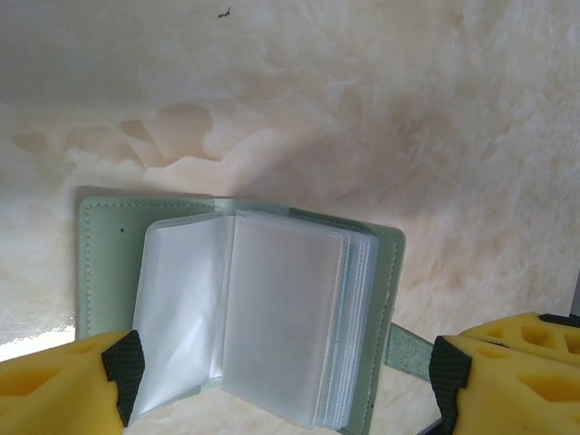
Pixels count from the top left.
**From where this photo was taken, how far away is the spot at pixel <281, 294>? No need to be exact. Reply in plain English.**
The estimated depth of the spot at pixel <281, 294> from the camera is 16cm.

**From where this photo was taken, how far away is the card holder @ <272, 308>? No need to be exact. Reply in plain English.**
The estimated depth of the card holder @ <272, 308> from the camera is 16cm.

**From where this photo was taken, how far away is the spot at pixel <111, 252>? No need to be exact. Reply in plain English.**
The estimated depth of the spot at pixel <111, 252> from the camera is 15cm.

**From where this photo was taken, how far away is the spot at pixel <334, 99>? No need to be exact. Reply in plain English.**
The estimated depth of the spot at pixel <334, 99> from the camera is 20cm.

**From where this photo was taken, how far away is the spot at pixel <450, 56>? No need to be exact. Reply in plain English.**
The estimated depth of the spot at pixel <450, 56> from the camera is 25cm.

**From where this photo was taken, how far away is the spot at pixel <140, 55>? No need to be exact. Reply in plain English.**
The estimated depth of the spot at pixel <140, 55> from the camera is 14cm.

